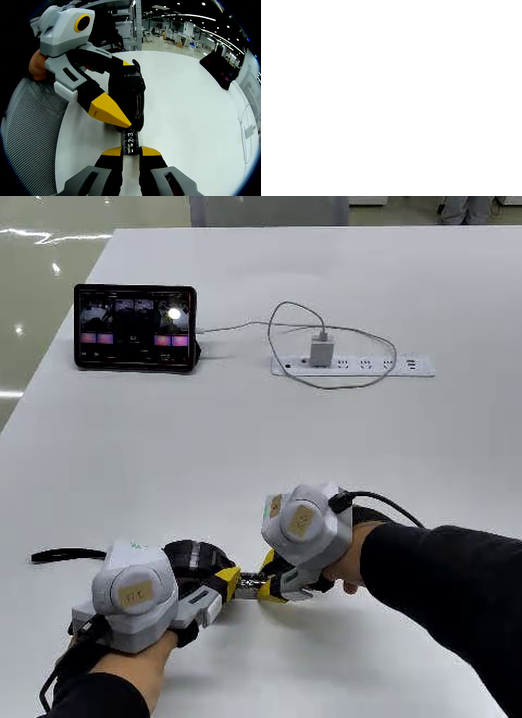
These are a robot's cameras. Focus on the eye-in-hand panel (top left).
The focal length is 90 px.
Looking through the camera, the surface at (195, 138) is about 12cm away.
Judging by eye, the surface at (182, 60) is 29cm from the camera.
From the lens, the case near (128, 100) is about 11cm away.
The surface at (63, 89) is at a depth of 7cm.
Along the camera's viewing axis, the surface at (135, 162) is 11cm out.
A straight line from the surface at (195, 138) to the case near (128, 100) would be 14cm long.
From where the picture was taken, the surface at (82, 146) is about 12cm away.
The photo places the surface at (182, 138) at a depth of 12cm.
